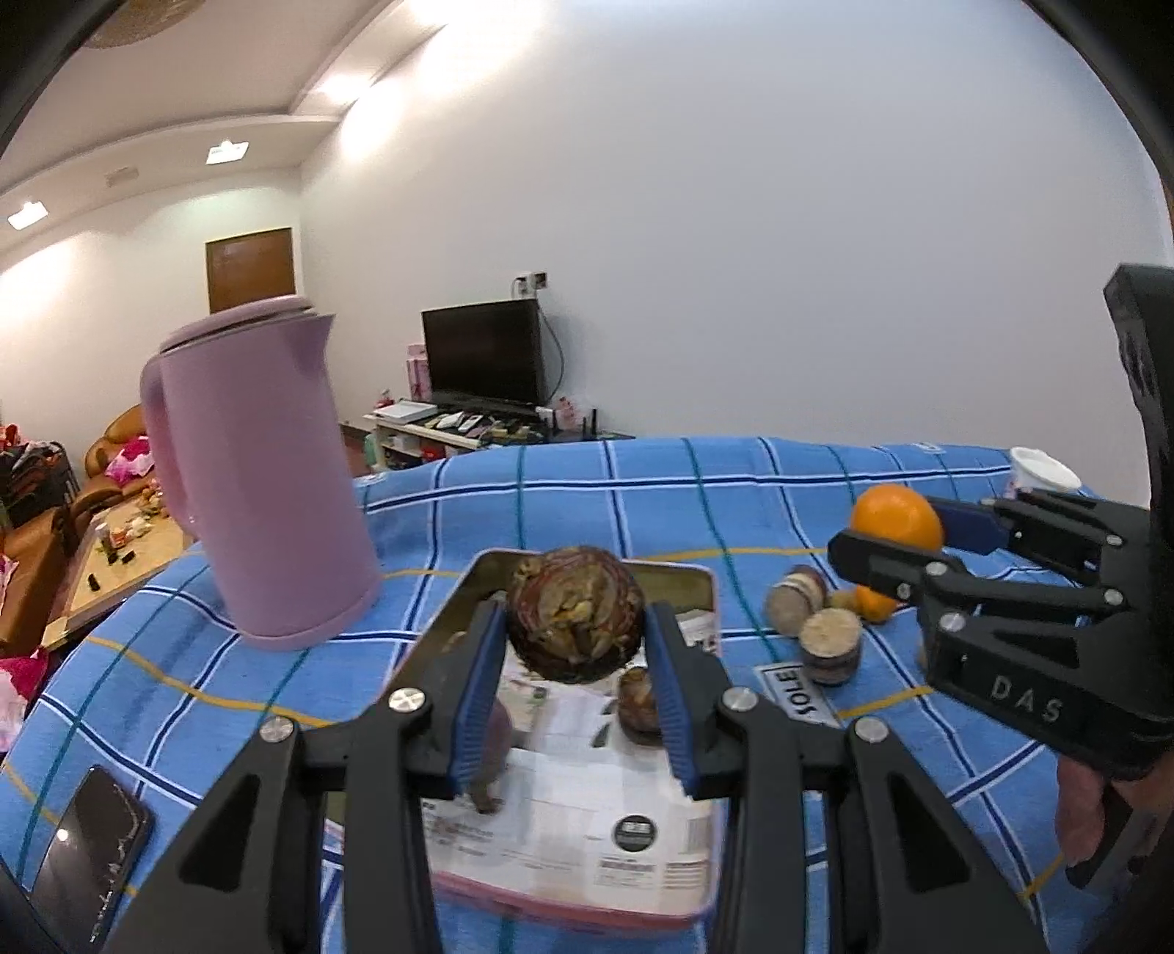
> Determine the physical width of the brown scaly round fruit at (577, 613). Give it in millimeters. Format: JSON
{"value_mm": 35}
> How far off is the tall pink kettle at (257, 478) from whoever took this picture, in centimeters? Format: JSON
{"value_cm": 22.1}
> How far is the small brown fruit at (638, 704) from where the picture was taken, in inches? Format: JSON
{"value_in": 7.6}
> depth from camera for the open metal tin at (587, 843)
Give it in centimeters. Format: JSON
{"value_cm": 15.0}
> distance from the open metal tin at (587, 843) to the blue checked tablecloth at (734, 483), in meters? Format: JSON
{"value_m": 0.311}
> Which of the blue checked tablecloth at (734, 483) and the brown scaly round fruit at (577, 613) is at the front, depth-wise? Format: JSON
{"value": "brown scaly round fruit"}
